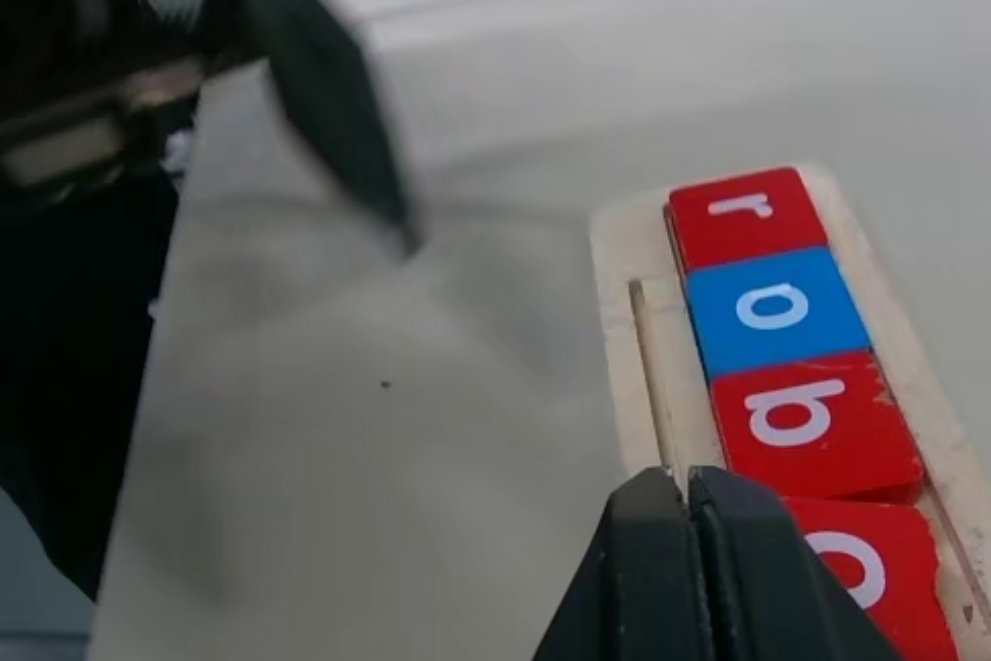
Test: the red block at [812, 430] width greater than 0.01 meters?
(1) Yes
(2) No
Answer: (1) Yes
